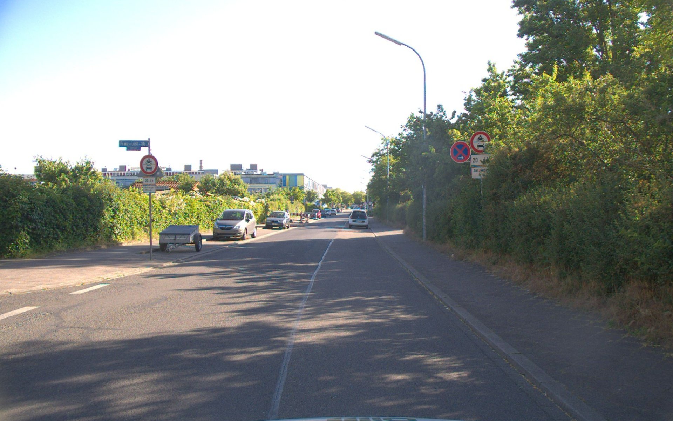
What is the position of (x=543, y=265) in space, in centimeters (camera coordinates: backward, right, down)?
(-1093, 390, 108)

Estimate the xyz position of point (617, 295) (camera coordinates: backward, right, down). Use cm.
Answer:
(-759, 370, 113)

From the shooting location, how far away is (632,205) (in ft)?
23.5

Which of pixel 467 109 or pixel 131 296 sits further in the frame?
pixel 467 109

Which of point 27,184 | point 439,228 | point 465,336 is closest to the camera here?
point 465,336

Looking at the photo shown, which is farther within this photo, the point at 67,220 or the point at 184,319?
the point at 67,220

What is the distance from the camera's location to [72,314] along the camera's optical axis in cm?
844

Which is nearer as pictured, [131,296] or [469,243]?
[131,296]

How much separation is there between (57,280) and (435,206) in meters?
14.0

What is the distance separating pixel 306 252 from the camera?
19.0m

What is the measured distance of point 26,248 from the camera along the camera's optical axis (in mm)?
16856

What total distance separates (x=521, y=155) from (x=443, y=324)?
7049 mm

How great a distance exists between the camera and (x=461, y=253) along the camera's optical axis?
16.9 m

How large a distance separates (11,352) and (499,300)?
6.80m

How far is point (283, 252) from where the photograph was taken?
19.1m

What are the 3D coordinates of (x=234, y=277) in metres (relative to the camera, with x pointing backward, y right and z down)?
(-12.62, -2.40, 1.50)

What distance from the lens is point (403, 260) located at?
1655 centimetres

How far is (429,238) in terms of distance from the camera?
24027mm

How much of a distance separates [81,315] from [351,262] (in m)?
8.61

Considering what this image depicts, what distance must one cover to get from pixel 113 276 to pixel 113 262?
2499mm

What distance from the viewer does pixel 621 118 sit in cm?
908

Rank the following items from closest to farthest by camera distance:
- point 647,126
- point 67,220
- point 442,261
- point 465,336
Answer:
point 465,336, point 647,126, point 442,261, point 67,220

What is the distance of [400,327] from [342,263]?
332 inches
